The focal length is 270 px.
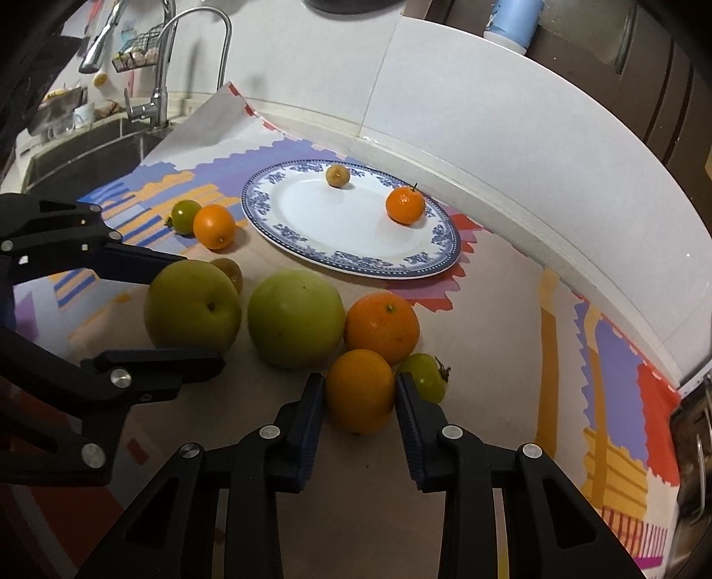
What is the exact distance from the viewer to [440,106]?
263mm

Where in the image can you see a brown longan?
[229, 272]

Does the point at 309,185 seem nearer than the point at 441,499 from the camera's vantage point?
No

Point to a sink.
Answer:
[85, 156]

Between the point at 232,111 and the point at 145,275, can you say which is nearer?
the point at 145,275

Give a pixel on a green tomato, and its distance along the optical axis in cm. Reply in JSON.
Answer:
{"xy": [425, 377], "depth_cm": 12.9}

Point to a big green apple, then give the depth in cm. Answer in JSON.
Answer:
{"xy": [192, 307], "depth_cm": 9.5}

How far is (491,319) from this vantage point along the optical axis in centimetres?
21.2

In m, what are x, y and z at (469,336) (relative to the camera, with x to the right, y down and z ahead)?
(0.081, 0.023, 0.192)

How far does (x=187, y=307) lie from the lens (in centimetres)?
9.4

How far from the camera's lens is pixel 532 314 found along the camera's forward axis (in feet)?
0.785

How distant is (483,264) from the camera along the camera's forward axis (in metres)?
0.270

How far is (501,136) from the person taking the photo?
249 mm

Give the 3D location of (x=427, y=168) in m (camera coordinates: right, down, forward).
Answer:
(0.088, -0.178, 0.316)

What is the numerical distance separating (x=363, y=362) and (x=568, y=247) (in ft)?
1.077

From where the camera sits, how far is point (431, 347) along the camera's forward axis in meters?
0.175

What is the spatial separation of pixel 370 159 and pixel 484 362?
29.9 centimetres

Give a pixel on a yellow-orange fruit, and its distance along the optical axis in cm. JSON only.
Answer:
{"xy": [359, 391], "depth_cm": 10.5}

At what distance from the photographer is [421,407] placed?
0.089 meters

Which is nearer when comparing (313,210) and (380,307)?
(380,307)

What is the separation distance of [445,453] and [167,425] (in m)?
0.120

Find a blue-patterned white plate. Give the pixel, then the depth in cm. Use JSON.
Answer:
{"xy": [312, 258], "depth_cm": 18.0}

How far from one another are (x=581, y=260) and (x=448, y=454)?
0.349m
